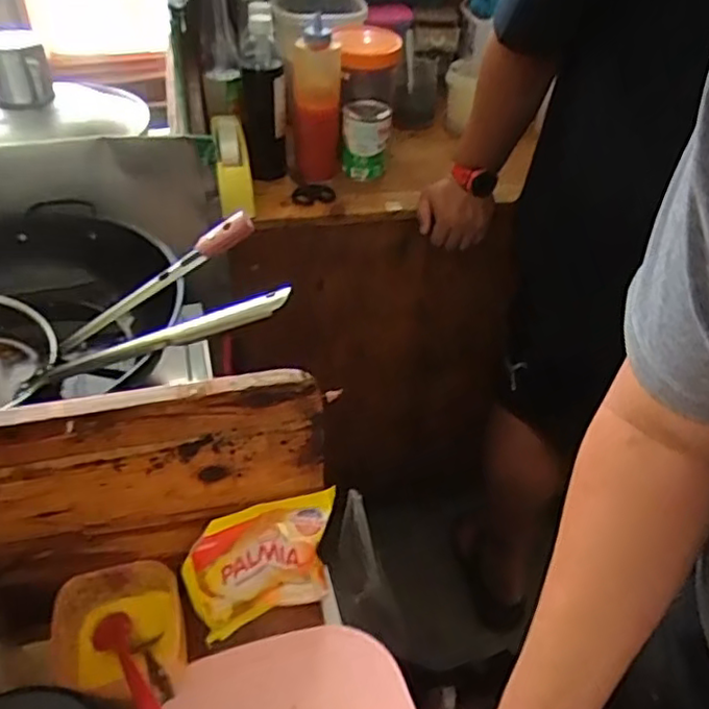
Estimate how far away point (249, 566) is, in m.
0.578
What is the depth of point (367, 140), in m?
1.040
